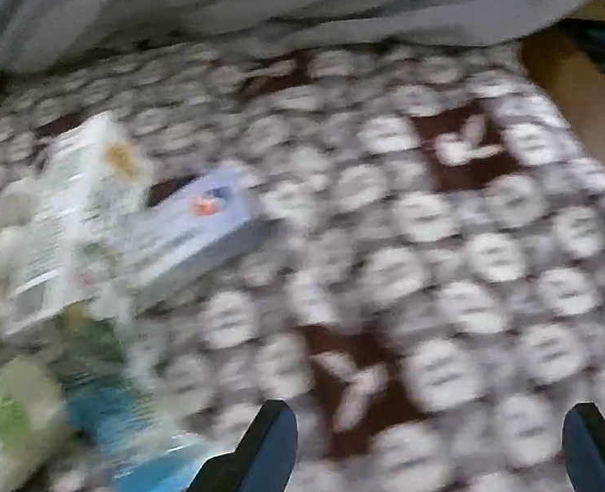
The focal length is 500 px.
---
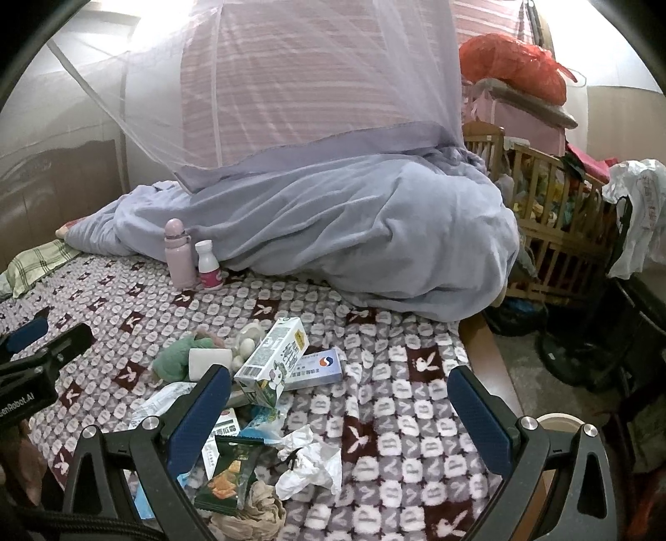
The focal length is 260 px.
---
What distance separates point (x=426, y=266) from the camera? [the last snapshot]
0.345 m.
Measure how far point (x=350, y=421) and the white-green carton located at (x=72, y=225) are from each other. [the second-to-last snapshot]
0.136 m.
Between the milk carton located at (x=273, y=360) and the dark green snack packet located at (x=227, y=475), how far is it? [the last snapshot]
0.136 m.
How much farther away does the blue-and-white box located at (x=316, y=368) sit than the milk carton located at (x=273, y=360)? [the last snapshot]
0.048 m.
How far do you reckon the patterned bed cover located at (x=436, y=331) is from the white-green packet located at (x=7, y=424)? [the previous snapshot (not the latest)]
0.206 m.
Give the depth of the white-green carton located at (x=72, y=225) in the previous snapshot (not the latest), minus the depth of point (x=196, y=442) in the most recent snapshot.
0.119 m.
